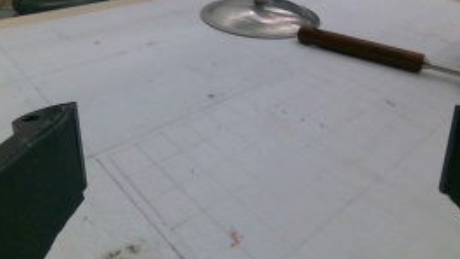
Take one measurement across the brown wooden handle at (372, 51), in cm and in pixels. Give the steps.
Real span: about 12.7 cm
Endpoints: (298, 33), (422, 64)
Span in the image = sqrt((422 - 298)^2 + (64 - 33)^2) = 128 px
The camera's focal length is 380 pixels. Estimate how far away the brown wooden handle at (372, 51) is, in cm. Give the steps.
Depth = focal length * real span / span in the image = 380 * 12.7 / 128 = 37.7 cm
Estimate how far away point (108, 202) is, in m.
0.205
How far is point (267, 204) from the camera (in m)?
0.210
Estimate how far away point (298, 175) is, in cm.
23.2
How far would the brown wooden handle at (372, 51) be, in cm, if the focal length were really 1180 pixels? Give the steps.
Depth = focal length * real span / span in the image = 1180 * 12.7 / 128 = 117.1 cm
